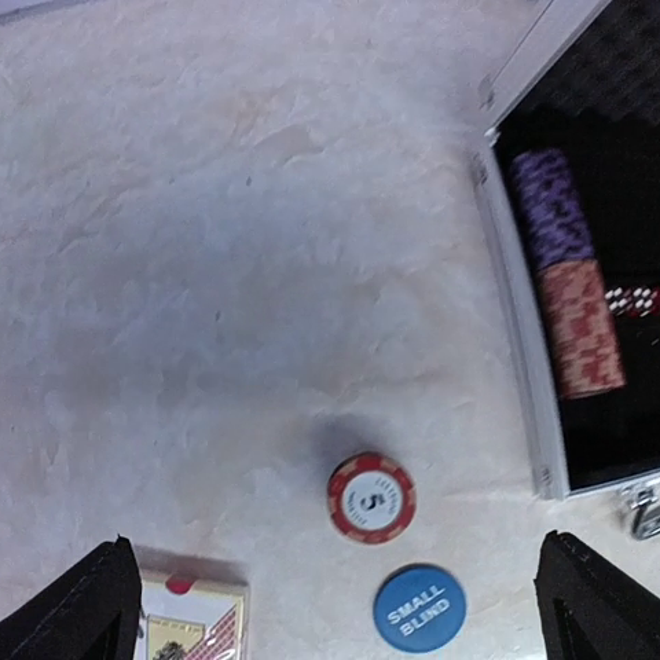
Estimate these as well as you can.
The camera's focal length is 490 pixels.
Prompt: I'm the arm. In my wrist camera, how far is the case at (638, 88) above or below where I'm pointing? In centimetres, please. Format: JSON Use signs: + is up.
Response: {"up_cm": 11.7}

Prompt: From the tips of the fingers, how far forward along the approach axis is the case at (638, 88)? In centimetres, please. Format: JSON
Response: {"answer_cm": 19.1}

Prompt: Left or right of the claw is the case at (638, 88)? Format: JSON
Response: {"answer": "right"}

